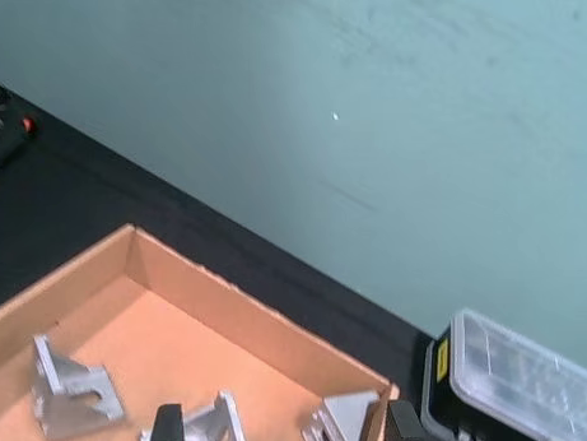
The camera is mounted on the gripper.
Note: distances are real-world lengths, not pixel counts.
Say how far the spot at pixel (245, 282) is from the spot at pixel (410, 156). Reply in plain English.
The distance is about 345 mm.
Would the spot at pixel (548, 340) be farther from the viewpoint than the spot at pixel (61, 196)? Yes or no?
yes
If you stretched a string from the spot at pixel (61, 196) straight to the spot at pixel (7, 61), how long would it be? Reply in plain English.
Close to 585 mm.
